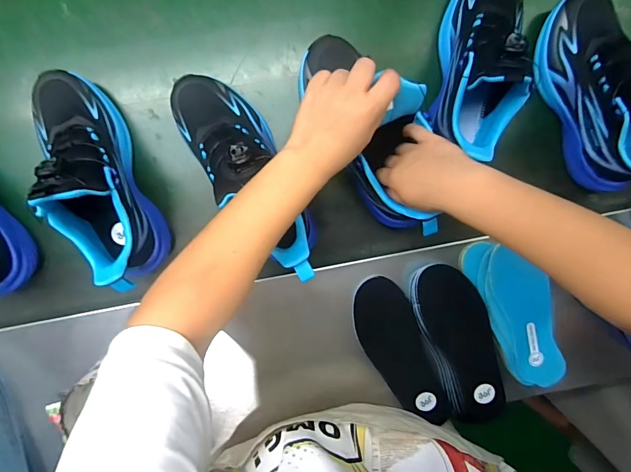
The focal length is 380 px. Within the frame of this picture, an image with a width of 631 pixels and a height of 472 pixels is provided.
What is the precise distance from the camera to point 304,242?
1.320 ft

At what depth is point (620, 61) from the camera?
0.421 m

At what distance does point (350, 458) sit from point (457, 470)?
0.070m

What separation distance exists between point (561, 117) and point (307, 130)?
35.7cm

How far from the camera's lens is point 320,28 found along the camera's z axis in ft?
1.556

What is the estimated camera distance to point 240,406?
516mm

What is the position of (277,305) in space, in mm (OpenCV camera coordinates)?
(-52, 95, 526)

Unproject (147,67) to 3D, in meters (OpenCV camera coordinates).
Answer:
(-0.204, -0.204, 0.464)

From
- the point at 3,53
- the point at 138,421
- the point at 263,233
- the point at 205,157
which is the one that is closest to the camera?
the point at 138,421

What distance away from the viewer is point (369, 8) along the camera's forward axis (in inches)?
18.67

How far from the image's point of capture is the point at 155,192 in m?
0.482

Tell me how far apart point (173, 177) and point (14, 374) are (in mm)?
335

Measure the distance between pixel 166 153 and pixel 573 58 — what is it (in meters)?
0.501

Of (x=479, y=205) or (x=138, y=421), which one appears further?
(x=479, y=205)

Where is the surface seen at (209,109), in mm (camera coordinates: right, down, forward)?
(-118, -142, 427)

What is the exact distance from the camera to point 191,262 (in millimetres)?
288

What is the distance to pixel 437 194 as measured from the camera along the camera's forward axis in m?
0.346

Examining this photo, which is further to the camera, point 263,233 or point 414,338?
point 414,338

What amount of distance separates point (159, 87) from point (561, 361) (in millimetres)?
630

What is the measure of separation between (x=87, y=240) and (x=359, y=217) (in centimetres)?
32.0

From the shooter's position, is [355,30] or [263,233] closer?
[263,233]

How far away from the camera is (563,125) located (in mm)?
489

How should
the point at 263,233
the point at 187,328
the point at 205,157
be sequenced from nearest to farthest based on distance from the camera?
the point at 187,328, the point at 263,233, the point at 205,157
